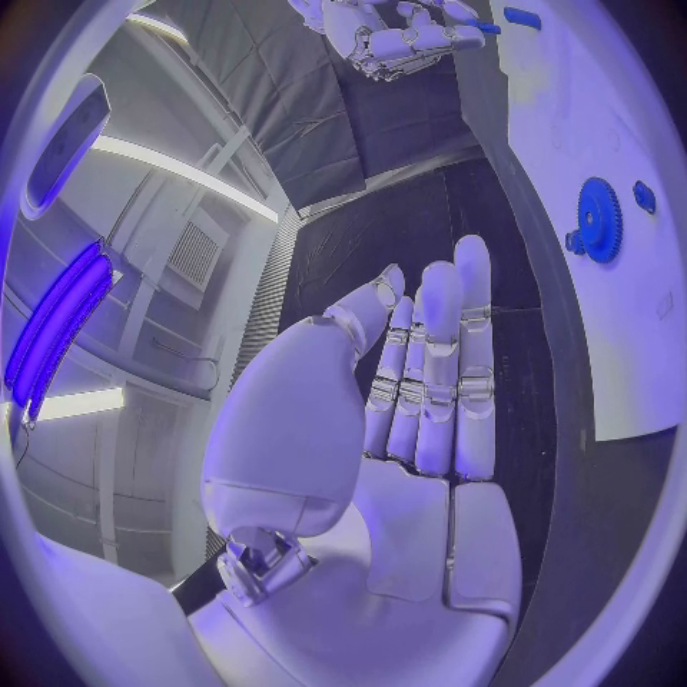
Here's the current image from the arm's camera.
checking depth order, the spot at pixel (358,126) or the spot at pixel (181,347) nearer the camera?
spot at pixel (358,126)
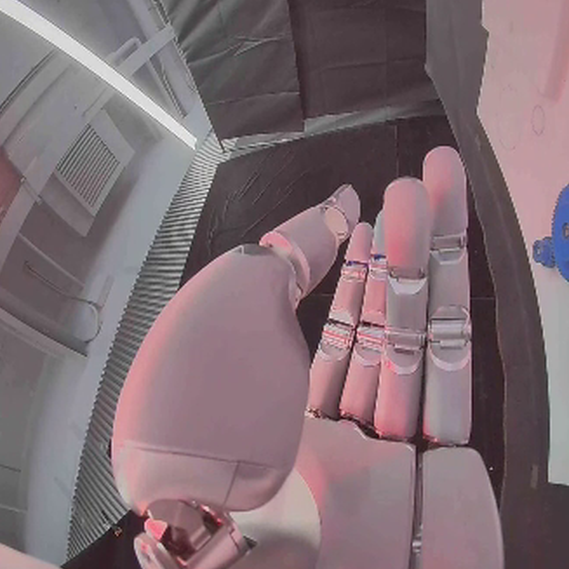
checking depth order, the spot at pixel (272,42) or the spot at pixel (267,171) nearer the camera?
spot at pixel (272,42)
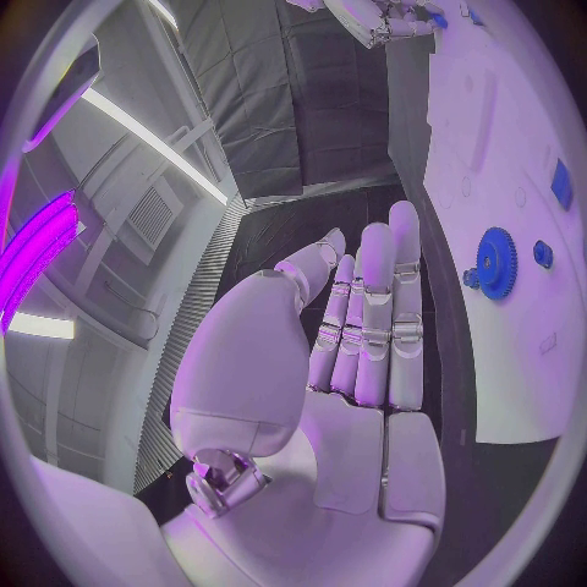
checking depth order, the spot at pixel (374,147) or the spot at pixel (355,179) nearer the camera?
spot at pixel (374,147)
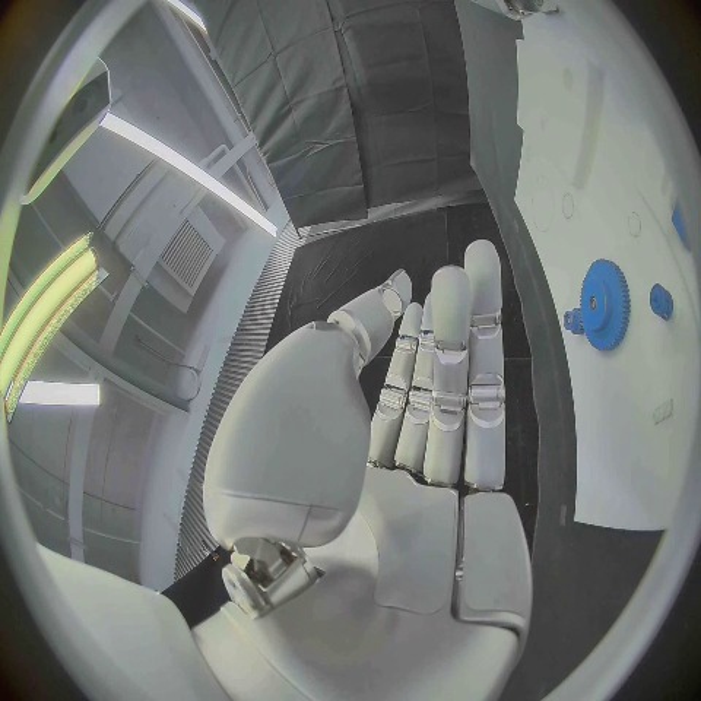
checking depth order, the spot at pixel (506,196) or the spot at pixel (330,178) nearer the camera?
spot at pixel (506,196)
